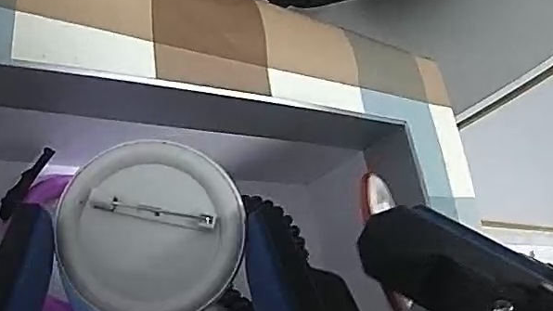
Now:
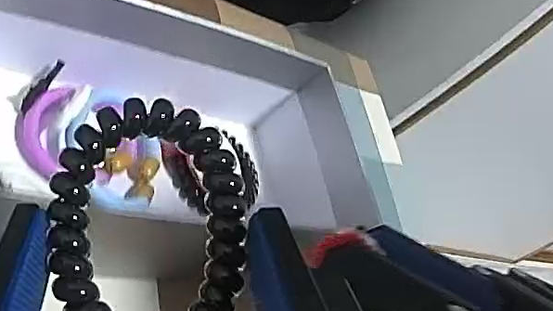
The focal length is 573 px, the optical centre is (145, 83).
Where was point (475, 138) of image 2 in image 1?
[543, 130]
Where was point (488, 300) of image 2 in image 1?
moved
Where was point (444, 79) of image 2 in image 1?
[519, 76]
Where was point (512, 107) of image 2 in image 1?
out of view
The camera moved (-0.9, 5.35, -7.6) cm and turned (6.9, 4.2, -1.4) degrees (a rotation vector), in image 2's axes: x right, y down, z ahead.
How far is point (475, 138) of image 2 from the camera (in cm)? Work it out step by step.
Match in image 1: (543, 130)
Lens distortion: too large to triangulate
Depth by eye ≈ 58.0 cm
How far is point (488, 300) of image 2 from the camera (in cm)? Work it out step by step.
Match in image 1: it moved, so can't triangulate
Depth by eye ≈ 16.3 cm
